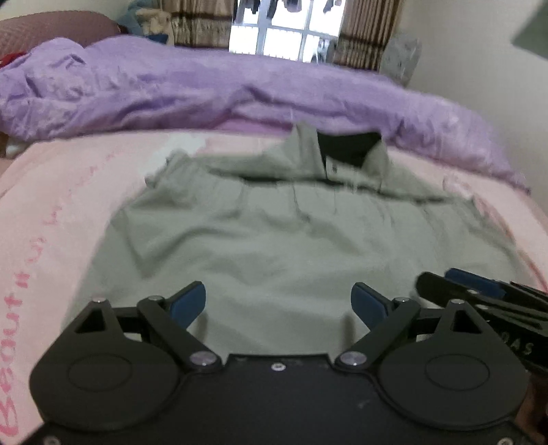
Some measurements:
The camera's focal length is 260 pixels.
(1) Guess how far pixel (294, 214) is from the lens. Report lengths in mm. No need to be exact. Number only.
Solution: 266
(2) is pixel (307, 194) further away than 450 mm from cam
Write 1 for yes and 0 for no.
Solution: 0
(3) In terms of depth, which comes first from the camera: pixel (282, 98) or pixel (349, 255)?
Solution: pixel (349, 255)
